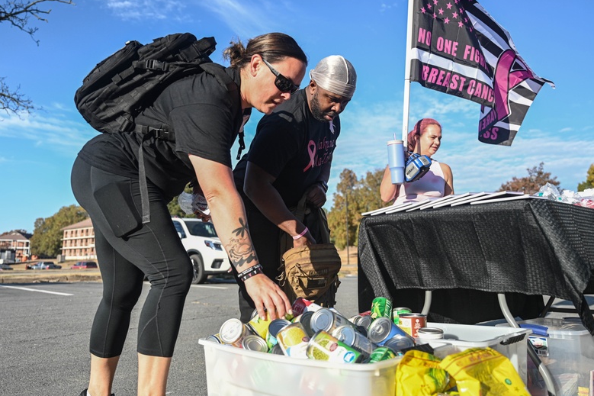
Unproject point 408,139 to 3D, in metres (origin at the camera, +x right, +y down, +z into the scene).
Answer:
(0.85, -0.45, 3.80)

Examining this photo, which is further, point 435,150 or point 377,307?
point 435,150

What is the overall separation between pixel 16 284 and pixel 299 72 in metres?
11.9

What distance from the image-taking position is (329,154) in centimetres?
287

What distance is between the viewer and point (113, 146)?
197 cm

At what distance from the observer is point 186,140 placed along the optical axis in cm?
174

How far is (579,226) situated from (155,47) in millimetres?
1980

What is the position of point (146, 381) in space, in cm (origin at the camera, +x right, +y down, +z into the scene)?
(-55, 67, 180)

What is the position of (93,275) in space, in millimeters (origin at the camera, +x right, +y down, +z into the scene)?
(-7157, 2702, 17140)

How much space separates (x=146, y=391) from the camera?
1.80 metres

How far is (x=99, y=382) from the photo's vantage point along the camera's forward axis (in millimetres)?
1937

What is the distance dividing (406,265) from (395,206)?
325 mm

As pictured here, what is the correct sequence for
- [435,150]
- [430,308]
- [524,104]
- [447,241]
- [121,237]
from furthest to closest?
[524,104]
[435,150]
[430,308]
[447,241]
[121,237]

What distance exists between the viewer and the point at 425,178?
3608 mm

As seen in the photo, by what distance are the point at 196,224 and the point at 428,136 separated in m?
9.17

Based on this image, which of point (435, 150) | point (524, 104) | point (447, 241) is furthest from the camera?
point (524, 104)

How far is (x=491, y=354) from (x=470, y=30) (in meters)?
4.06

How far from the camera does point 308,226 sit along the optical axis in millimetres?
2852

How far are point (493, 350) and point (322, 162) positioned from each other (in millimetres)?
1533

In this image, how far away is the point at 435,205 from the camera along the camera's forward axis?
7.54 ft

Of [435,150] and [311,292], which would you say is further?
[435,150]

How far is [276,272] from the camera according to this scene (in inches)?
105

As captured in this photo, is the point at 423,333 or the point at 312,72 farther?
the point at 312,72
